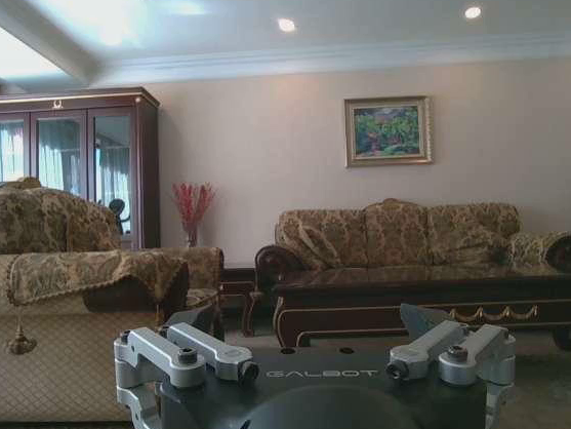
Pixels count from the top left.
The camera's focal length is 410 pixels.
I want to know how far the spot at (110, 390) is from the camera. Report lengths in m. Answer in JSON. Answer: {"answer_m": 1.3}
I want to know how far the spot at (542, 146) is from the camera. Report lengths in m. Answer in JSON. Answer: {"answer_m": 3.5}
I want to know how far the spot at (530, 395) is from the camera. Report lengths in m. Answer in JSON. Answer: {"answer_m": 1.6}
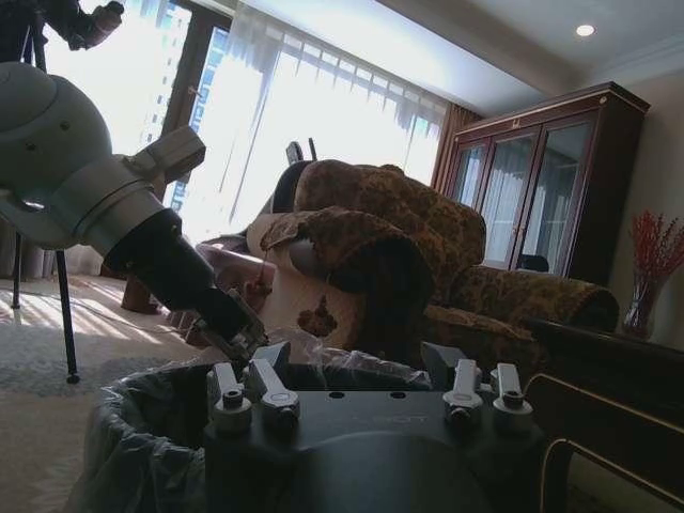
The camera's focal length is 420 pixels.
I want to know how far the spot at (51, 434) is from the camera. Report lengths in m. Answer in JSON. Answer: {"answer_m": 0.9}
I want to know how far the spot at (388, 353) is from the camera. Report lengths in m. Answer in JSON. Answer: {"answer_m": 1.1}
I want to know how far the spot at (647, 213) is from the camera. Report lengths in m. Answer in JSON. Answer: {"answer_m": 2.3}
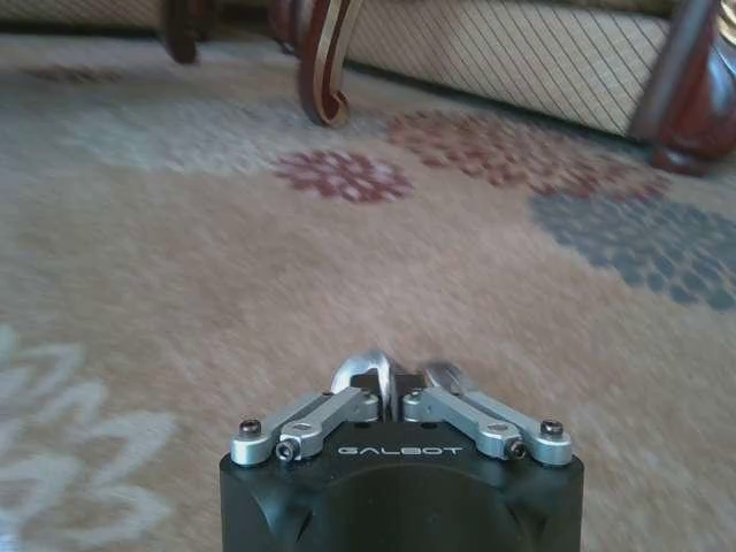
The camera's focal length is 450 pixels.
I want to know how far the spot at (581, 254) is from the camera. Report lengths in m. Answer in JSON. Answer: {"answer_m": 0.5}
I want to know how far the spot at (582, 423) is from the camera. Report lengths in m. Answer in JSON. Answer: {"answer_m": 0.3}
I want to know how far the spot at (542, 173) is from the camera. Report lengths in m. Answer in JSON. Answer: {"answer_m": 0.8}
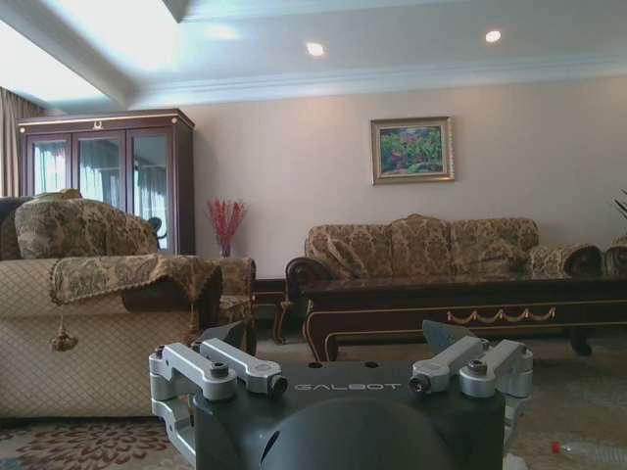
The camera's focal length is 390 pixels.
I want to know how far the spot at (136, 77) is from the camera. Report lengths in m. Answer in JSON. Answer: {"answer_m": 3.6}
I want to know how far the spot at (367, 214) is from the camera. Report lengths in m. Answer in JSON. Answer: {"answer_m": 3.6}
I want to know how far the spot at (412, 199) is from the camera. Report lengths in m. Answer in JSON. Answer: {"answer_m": 3.6}
